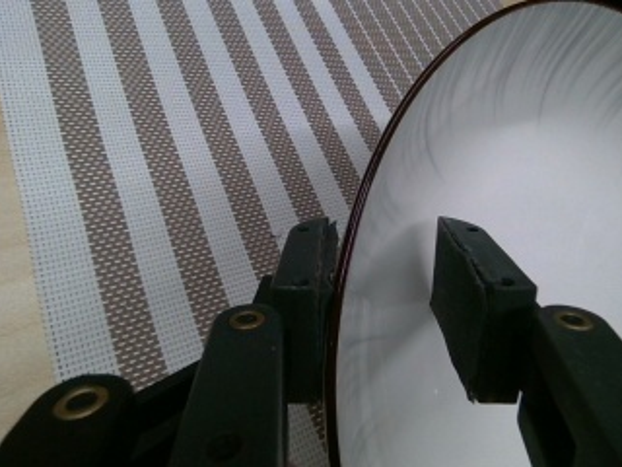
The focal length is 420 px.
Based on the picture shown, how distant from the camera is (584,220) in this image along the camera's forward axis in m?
0.141

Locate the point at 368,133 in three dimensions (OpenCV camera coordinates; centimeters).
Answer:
(2.7, -4.6, 19.1)

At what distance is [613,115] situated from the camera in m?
0.130

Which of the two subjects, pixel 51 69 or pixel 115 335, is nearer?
pixel 115 335

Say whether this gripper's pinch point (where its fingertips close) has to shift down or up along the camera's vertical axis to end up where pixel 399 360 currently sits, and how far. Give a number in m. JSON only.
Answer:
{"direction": "down", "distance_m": 0.022}

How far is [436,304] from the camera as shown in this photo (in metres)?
0.095

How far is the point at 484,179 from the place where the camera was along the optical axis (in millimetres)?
115

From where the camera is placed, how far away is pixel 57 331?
0.120 metres

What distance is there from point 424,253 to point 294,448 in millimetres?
69

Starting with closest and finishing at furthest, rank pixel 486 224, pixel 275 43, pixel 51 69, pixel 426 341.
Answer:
1. pixel 426 341
2. pixel 486 224
3. pixel 51 69
4. pixel 275 43

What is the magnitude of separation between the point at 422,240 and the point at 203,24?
0.149 m

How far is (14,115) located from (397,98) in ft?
0.514

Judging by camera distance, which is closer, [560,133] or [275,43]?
[560,133]

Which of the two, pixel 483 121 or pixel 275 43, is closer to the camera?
pixel 483 121

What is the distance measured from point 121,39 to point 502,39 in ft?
0.474

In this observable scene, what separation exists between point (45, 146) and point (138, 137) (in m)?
0.028

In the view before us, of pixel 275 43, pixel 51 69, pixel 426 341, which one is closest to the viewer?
pixel 426 341

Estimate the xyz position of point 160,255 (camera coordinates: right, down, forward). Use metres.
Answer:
(-0.047, 0.007, 0.138)

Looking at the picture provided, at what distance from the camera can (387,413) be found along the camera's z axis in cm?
8.7

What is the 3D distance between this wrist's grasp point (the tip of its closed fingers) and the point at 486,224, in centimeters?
3.3

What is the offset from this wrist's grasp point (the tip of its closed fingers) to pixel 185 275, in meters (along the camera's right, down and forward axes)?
(-0.060, 0.007, 0.026)

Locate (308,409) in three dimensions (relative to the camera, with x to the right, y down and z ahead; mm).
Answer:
(-1, 52, 125)

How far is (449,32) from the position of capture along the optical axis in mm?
253

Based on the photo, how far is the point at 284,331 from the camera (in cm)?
7.4

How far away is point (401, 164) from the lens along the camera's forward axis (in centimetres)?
9.3

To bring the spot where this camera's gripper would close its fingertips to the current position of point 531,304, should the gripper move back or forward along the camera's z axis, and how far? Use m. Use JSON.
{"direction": "back", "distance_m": 0.044}
